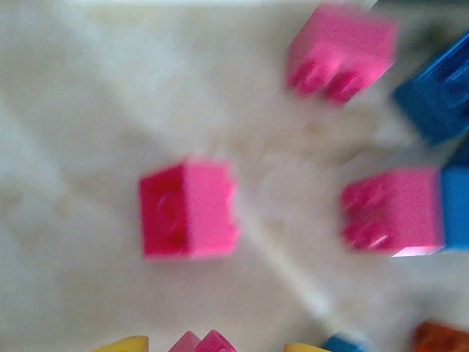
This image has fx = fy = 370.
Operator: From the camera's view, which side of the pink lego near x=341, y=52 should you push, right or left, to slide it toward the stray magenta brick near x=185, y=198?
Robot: Right.
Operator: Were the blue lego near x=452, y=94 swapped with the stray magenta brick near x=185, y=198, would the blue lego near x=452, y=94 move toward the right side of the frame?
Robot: No.
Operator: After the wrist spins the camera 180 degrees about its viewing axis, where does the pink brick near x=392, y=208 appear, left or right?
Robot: Left.
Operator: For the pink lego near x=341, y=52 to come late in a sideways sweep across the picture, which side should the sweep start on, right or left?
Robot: Left.
